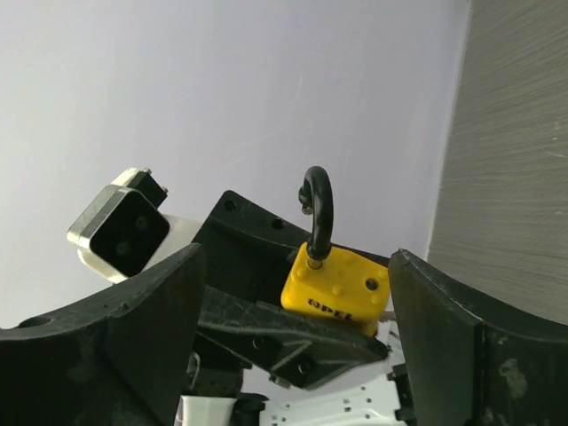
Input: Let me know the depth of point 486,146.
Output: Close to 0.615 meters.
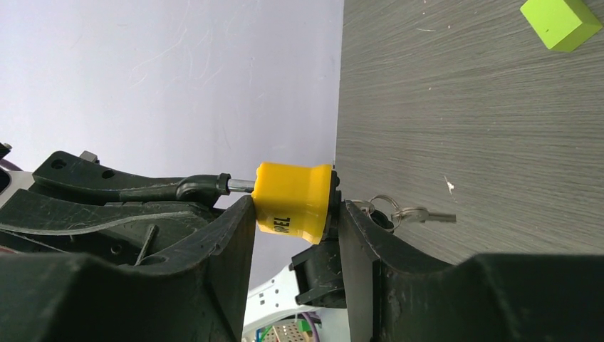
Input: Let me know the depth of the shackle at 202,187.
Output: Close to 0.152 meters.
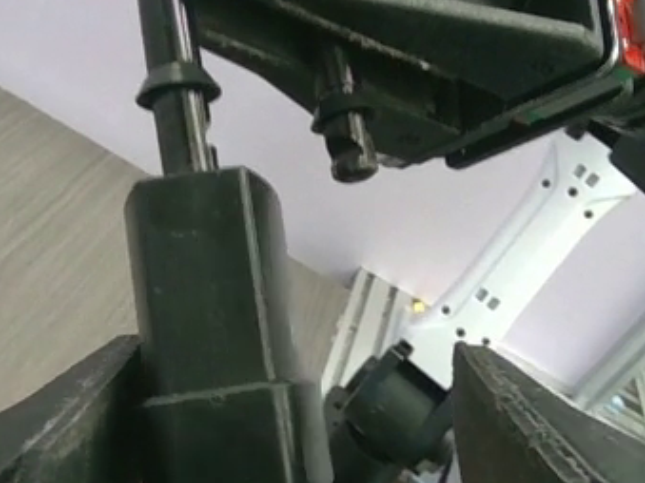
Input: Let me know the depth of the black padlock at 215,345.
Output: Close to 0.114 meters.
